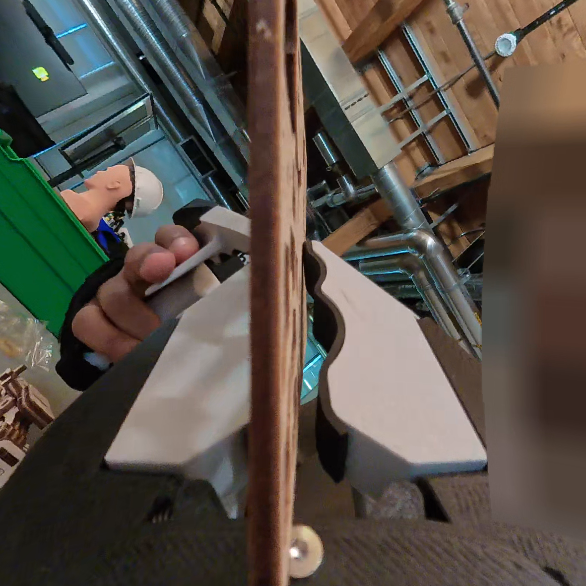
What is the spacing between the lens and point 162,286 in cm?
22.2

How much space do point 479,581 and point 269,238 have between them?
48 mm

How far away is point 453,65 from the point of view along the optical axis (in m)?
2.78

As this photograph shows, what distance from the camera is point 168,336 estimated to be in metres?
0.09

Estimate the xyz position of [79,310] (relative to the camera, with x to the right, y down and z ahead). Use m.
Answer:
(-0.129, 0.010, 0.248)

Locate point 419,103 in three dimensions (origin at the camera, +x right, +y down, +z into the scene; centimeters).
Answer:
(102.4, -154.6, 314.5)

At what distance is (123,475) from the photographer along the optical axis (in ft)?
0.21

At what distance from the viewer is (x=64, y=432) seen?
0.232ft

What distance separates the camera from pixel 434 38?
2.77m

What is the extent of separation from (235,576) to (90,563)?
1.8cm

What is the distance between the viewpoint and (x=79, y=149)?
1.21 m

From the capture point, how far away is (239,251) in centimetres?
19.4

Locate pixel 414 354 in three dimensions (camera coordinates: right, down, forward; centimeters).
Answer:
(2.6, 1.3, 8.5)

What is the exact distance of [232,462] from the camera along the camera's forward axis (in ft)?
0.23
